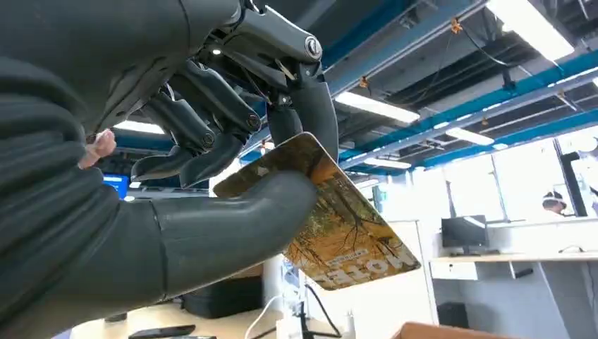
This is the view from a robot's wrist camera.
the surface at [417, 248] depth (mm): 577
